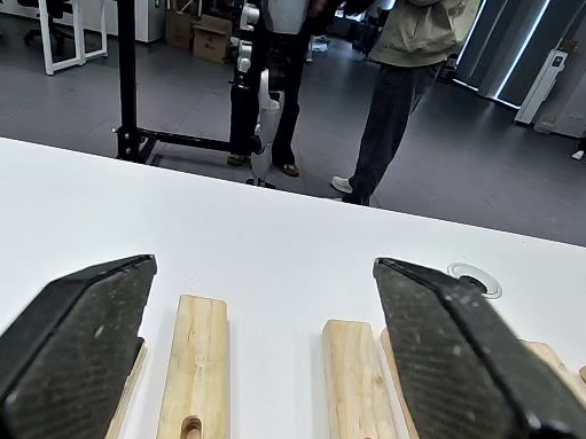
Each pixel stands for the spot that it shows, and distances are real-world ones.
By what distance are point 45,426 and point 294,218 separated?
0.39m

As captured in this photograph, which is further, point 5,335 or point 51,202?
point 51,202

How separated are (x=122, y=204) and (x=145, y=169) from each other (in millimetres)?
94

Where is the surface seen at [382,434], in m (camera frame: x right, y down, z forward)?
(0.052, 0.125, 0.194)

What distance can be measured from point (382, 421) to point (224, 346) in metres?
0.11

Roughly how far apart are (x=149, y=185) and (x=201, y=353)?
10.74 inches

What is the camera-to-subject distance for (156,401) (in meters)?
0.20

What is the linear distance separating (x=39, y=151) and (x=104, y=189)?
119 mm

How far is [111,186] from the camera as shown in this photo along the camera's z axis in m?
0.40

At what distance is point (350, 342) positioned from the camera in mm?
251

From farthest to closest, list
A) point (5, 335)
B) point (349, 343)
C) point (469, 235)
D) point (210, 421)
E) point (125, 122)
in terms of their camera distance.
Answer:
point (125, 122)
point (469, 235)
point (349, 343)
point (210, 421)
point (5, 335)

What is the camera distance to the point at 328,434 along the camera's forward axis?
20.8cm

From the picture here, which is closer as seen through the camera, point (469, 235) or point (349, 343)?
point (349, 343)

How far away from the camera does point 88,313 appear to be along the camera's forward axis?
64mm

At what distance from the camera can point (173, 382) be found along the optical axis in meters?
0.19

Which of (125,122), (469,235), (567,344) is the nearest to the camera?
(567,344)

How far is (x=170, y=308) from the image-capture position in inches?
10.44

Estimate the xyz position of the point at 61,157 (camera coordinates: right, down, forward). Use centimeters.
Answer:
(-28.8, -7.7, 42.6)

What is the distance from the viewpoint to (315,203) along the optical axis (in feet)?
1.57

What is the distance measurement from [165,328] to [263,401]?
9.0cm

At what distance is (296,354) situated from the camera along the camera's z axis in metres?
0.26

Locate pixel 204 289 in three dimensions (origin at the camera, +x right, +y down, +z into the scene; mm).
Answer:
(-77, 61, 292)
